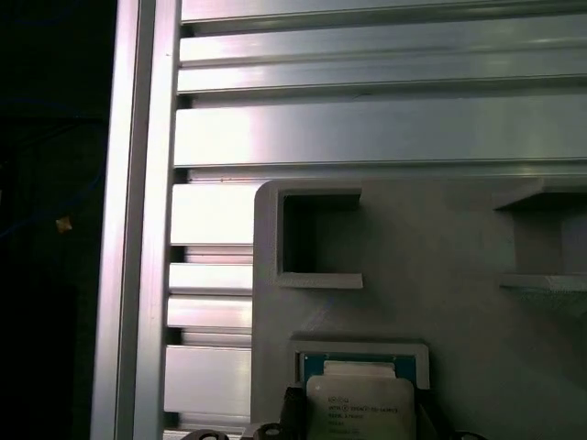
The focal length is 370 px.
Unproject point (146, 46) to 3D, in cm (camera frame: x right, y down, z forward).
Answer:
(-7.5, -9.1, 18.3)

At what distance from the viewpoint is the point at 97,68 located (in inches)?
46.91

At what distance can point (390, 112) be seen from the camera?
0.178 m

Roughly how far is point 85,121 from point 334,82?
1.243m

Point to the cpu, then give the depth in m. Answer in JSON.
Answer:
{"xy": [359, 407], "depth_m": 0.132}

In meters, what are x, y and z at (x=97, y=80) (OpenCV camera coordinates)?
(-0.649, -0.481, 1.189)

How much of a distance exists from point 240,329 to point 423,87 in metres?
0.147

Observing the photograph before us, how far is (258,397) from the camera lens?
0.157 m

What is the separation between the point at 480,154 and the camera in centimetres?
17.5

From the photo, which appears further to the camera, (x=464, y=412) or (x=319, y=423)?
(x=464, y=412)

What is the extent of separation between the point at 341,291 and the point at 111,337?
0.109m

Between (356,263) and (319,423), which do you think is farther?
(356,263)

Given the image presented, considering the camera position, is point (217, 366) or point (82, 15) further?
point (82, 15)

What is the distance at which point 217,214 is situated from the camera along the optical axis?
7.13 inches

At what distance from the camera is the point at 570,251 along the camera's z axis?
0.157 meters

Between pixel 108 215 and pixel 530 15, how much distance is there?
0.742ft

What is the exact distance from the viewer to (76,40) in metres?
1.203

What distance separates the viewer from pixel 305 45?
18.3cm
